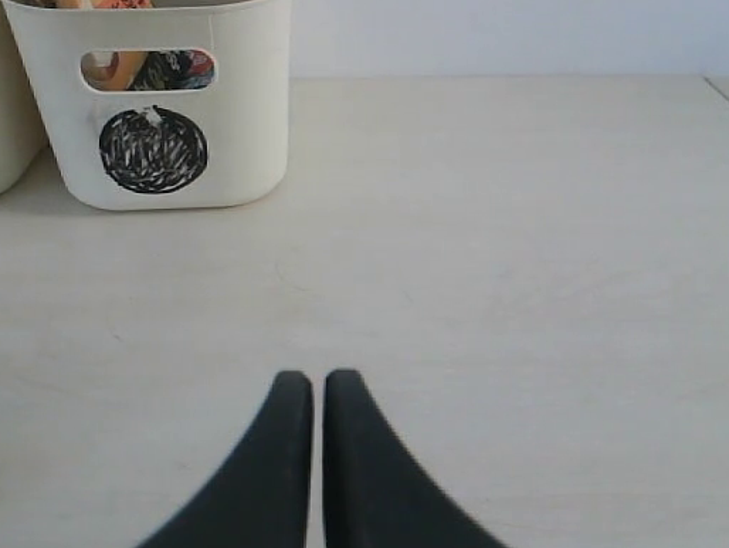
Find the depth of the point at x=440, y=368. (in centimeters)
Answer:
37.0 centimeters.
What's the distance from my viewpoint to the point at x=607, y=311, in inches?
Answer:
16.1 inches.
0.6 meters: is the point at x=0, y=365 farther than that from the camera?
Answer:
No.
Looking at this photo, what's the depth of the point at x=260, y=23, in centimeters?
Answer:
39.5 centimeters.
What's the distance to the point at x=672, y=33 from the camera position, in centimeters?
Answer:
64.7 centimeters.
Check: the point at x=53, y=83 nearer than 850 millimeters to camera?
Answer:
Yes.
